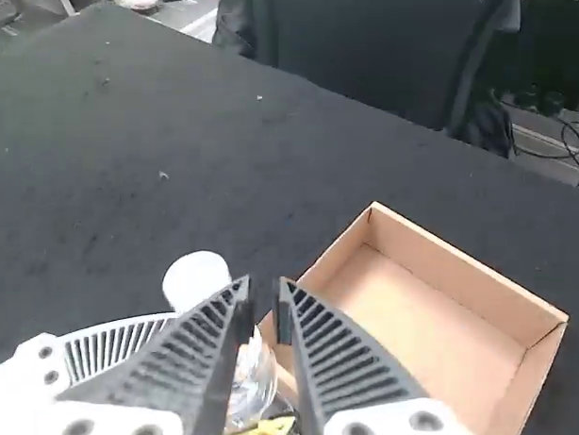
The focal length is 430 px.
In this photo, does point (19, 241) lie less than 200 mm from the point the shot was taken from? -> no
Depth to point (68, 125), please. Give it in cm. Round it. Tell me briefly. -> Relative to the camera, point (68, 125) sits at a depth of 49 cm.
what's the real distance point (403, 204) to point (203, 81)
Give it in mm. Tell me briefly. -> The actual distance between point (403, 204) and point (203, 81) is close to 292 mm.
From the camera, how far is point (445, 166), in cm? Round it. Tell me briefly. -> The distance from the camera to point (445, 166) is 44 cm.
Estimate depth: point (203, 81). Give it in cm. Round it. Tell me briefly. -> The z-distance from the camera to point (203, 81) is 53 cm.
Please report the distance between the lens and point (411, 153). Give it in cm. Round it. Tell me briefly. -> Seen from the camera, point (411, 153) lies at a depth of 45 cm.
